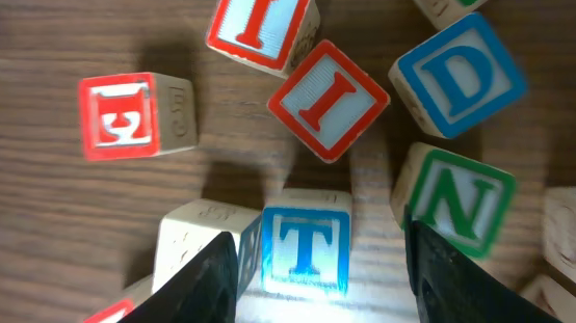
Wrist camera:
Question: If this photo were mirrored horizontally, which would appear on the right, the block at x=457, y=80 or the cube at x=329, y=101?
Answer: The cube

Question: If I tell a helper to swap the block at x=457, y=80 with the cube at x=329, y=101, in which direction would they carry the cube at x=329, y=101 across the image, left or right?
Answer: Right

